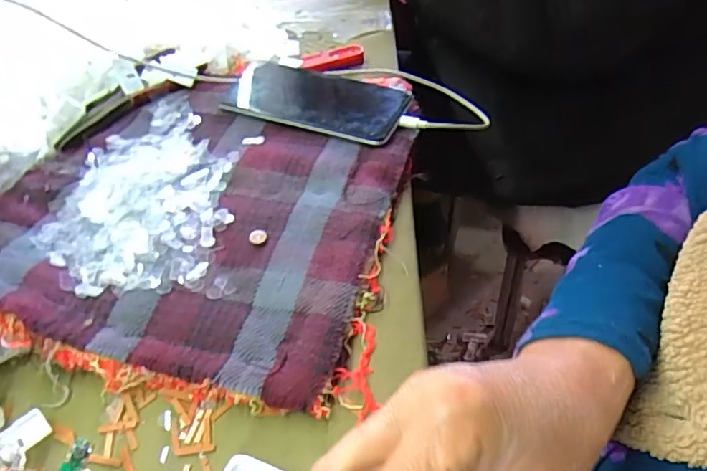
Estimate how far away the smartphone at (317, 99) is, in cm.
47.5
